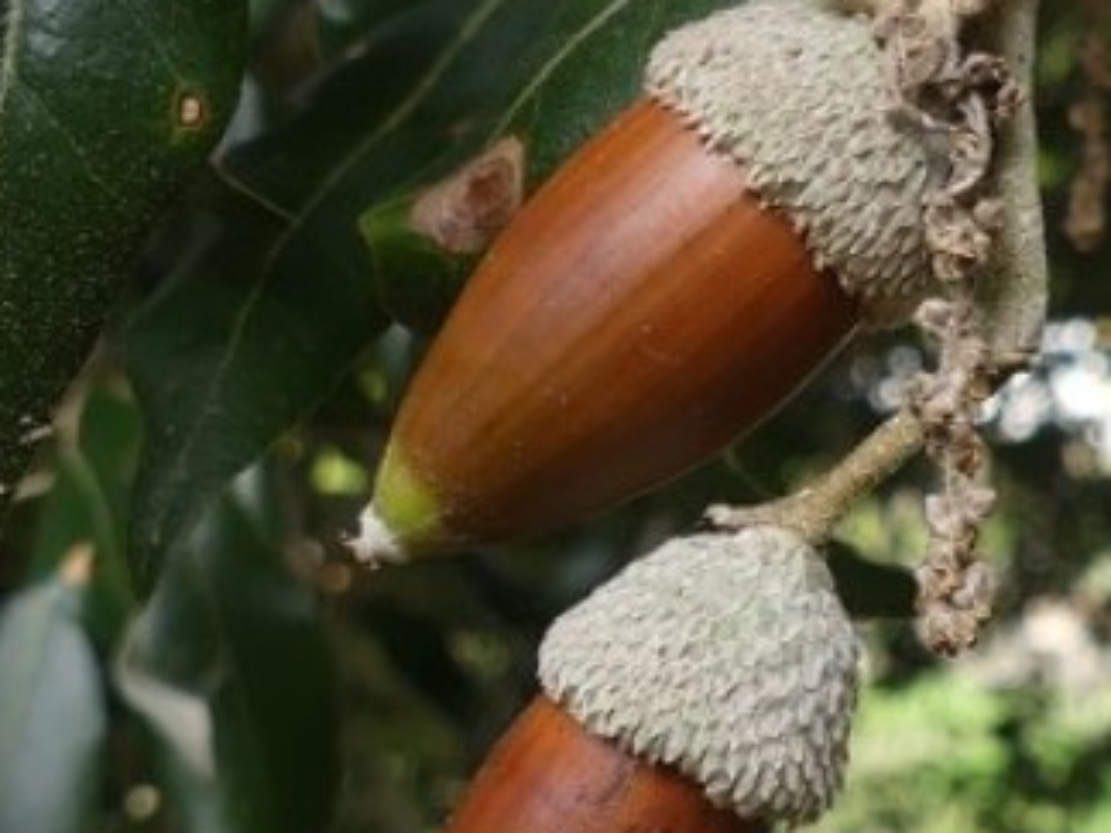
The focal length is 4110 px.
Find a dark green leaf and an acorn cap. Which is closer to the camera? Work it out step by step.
Dark green leaf: at (306, 251), depth ≈ 23.3 cm
Acorn cap: at (814, 135), depth ≈ 18.6 cm
Compare the depths: 18.6 < 23.3
Closer to the camera: acorn cap
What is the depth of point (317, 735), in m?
0.282
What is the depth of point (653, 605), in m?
0.191
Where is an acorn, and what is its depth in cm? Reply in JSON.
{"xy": [618, 817], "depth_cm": 18.7}
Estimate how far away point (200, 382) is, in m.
0.224
